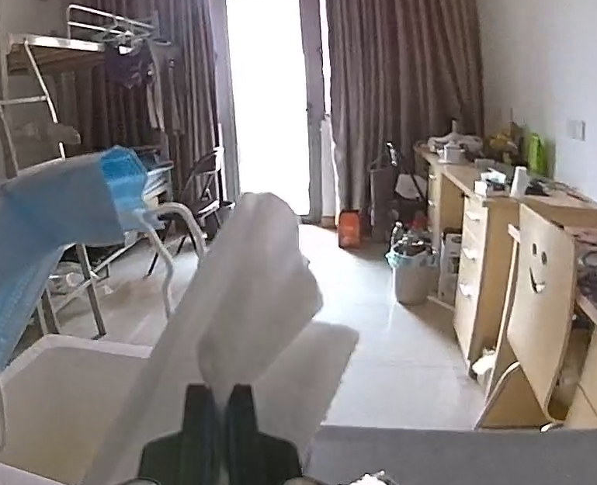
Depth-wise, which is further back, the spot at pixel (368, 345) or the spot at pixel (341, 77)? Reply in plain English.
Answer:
It's the spot at pixel (341, 77).
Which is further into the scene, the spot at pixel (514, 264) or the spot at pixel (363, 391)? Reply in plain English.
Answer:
It's the spot at pixel (363, 391).
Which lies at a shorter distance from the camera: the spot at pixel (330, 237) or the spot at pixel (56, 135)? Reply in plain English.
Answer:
The spot at pixel (56, 135), it seems.
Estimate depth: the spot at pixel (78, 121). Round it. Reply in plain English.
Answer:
About 366 cm from the camera.
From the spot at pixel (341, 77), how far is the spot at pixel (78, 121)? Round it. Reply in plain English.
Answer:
I'd say 222 cm.
